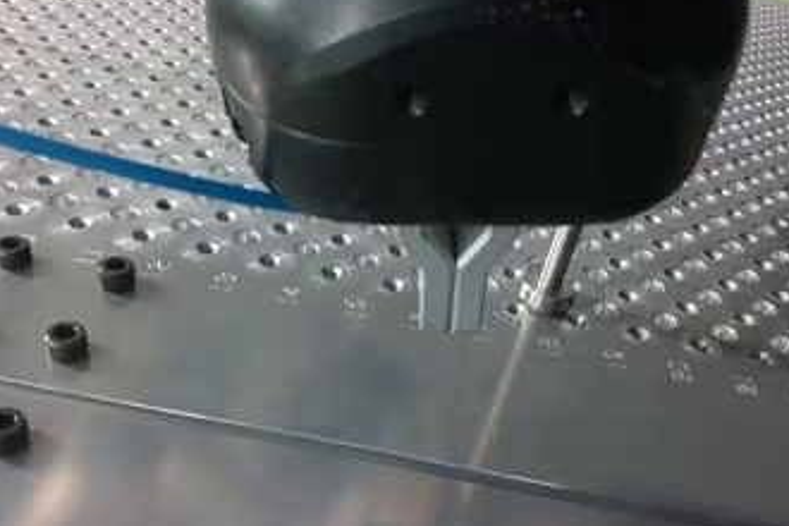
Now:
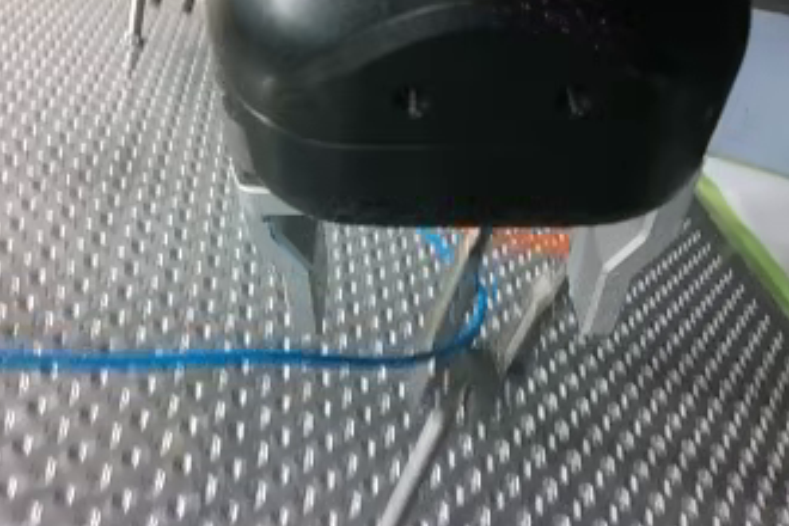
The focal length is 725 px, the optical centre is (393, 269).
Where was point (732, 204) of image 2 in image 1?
out of view
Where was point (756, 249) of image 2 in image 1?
out of view
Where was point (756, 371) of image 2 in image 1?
out of view
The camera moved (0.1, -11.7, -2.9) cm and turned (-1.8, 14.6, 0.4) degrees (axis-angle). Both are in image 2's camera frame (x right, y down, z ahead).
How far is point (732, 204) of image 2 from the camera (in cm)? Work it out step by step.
In image 1: out of view, so can't triangulate
Depth ≈ 76.5 cm
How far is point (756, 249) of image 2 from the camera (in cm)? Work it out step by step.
In image 1: out of view, so can't triangulate
Depth ≈ 67.3 cm
